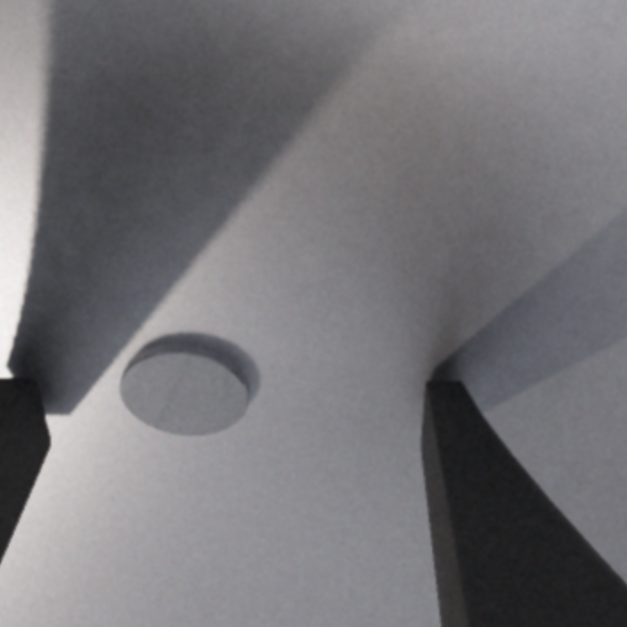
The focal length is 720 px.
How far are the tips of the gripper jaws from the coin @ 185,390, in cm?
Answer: 0.8 centimetres
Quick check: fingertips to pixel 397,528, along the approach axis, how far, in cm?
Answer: 0.7 centimetres
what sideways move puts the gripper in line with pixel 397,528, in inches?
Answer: right by 1.1 inches
